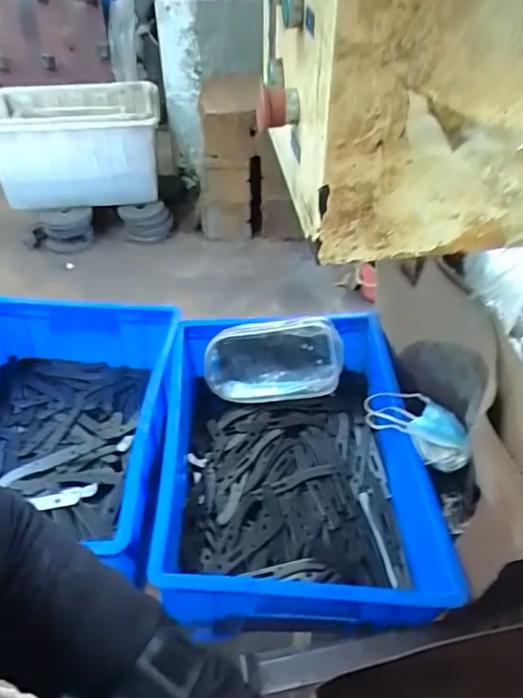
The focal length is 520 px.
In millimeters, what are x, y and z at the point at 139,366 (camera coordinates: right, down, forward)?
(-208, 30, 877)

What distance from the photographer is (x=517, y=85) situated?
13.03 inches

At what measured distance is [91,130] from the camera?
6.162 ft

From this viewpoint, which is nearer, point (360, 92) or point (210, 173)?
point (360, 92)

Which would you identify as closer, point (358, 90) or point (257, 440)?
point (358, 90)

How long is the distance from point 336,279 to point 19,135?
130.7cm

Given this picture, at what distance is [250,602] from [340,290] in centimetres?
167.7

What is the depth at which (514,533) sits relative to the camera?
16.65 inches

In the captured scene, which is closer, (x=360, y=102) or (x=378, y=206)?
(x=360, y=102)

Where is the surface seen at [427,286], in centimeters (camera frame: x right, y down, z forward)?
(18.6, -7.1, 58.0)

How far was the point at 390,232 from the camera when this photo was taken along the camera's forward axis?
1.308 ft

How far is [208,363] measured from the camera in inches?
29.91

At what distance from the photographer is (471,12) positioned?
0.302 m

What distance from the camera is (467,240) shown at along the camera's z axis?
0.415 meters

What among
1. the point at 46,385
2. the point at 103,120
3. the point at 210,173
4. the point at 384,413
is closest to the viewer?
the point at 384,413

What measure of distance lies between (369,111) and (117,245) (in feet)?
6.640

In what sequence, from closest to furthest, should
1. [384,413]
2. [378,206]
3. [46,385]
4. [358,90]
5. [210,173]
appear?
[358,90], [378,206], [384,413], [46,385], [210,173]

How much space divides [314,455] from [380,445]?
93 millimetres

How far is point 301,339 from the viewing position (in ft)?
2.421

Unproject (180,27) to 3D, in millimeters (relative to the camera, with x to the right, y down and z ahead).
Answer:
(-311, -1238, 1983)

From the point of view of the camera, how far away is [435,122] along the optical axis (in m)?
0.337

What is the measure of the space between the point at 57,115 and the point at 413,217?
1833 millimetres

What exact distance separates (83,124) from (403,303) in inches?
64.24
